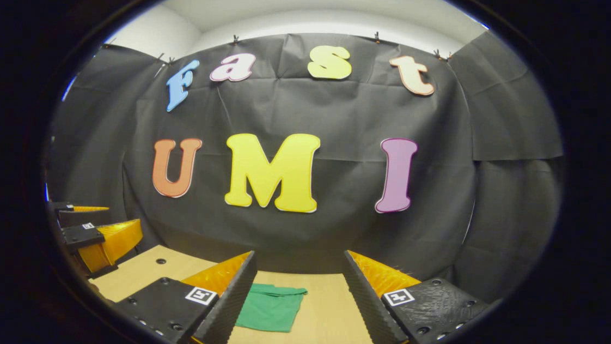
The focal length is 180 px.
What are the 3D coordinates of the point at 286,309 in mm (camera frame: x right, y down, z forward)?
(-61, 509, 399)

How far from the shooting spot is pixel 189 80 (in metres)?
0.710

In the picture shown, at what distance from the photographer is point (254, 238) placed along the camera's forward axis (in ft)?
1.977

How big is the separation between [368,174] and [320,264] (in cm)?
45.4

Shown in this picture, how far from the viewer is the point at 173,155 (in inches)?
25.20

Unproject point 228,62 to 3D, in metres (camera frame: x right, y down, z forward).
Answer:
(-0.420, -0.696, 0.714)

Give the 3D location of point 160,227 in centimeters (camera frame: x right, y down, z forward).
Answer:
(-72.6, 30.4, 60.7)

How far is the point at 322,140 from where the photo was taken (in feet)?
2.077

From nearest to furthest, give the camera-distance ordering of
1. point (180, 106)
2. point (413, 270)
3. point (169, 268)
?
point (169, 268) < point (413, 270) < point (180, 106)

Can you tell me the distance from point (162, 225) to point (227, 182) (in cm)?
47.8

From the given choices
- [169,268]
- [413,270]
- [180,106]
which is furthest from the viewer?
[180,106]

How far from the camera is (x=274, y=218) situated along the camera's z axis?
0.608m

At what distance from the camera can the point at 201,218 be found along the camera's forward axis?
606 millimetres

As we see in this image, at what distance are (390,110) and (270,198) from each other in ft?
2.095

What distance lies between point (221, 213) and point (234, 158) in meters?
0.251

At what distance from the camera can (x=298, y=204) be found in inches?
23.89

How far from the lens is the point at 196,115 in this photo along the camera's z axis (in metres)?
0.668

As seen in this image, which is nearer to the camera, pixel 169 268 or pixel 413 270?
pixel 169 268

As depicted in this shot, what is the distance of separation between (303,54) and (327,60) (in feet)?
0.437

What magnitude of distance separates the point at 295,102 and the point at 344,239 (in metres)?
0.649

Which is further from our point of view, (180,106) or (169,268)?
(180,106)

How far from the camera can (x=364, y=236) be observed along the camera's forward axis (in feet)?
2.003

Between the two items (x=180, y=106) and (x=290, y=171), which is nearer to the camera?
(x=290, y=171)
